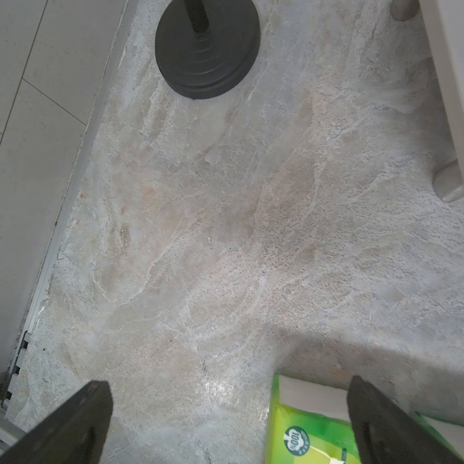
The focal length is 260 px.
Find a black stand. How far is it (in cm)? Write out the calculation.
Pixel: (208, 34)
Edges: (155, 49), (258, 49)
Apparent span = 258 - 155 = 103 px
Physical span ≈ 10.8 cm
Depth = focal length · physical span / apparent span = 260 · 10.8 / 103 = 27.3 cm
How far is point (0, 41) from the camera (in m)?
0.245
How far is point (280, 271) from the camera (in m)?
0.237
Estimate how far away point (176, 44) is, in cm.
26.5
